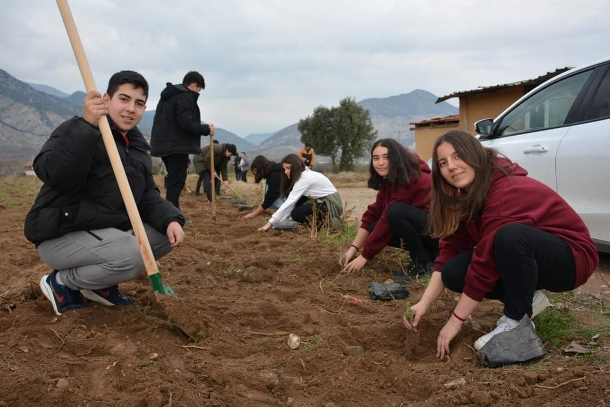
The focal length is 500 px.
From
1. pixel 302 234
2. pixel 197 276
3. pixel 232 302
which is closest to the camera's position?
pixel 232 302

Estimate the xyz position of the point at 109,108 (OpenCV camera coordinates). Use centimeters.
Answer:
(-113, -54, 286)

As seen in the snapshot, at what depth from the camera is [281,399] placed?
2.10 metres

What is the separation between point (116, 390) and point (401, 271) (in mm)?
2743

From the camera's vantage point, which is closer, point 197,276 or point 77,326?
point 77,326

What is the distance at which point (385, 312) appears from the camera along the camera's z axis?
3160mm

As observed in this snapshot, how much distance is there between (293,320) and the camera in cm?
296

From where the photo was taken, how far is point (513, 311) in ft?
7.70

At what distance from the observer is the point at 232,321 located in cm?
293

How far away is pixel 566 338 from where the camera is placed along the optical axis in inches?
100.0

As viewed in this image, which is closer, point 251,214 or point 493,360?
point 493,360

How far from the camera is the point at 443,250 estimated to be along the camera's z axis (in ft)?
9.07

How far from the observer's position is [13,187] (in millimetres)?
13133

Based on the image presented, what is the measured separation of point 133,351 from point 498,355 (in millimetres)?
1710

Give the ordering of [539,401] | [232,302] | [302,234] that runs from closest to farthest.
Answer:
1. [539,401]
2. [232,302]
3. [302,234]

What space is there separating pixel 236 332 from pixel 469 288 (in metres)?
1.27

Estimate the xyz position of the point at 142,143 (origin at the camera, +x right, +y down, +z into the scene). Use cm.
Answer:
(-102, -37, 313)

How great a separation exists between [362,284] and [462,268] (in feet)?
4.71

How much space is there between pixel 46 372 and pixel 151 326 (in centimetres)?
64

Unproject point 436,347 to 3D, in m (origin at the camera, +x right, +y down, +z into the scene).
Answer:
(0.69, 0.76, 2.62)

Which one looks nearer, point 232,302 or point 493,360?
point 493,360

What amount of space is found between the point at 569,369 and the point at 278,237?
390 cm

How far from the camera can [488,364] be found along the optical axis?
2.26 m
